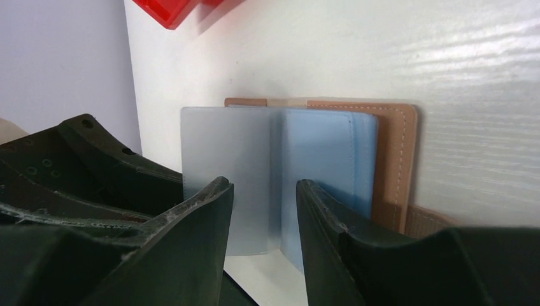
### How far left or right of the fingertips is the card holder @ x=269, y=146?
3 mm right

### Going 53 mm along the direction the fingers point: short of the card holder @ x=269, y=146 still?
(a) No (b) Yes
a

